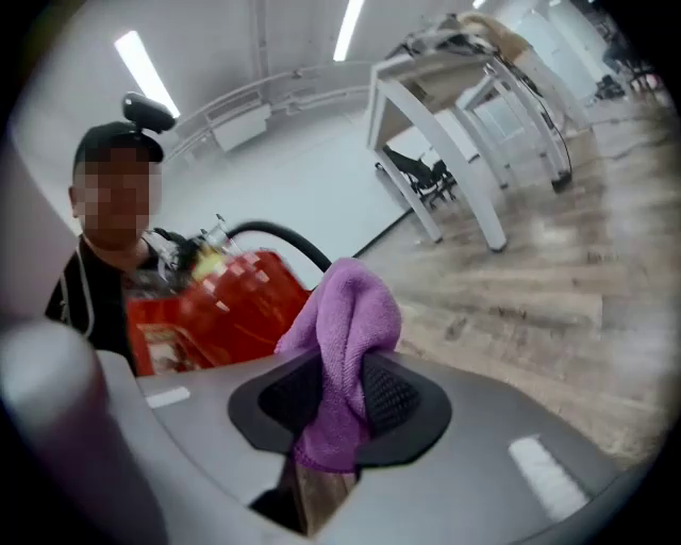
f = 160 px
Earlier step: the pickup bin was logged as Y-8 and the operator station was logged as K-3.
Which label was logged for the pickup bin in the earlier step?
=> The pickup bin was logged as Y-8.
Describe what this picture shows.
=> A gripper with dark fingertips holds a purple cloth in a room with a wood-look floor, a white-legged table, and a person in a dark cap beside something red.
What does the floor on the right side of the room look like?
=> It has a wood-grain pattern that looks like planks.
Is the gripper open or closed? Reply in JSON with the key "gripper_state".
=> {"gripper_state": "closed"}
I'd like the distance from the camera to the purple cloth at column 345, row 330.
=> 0.10 meters.
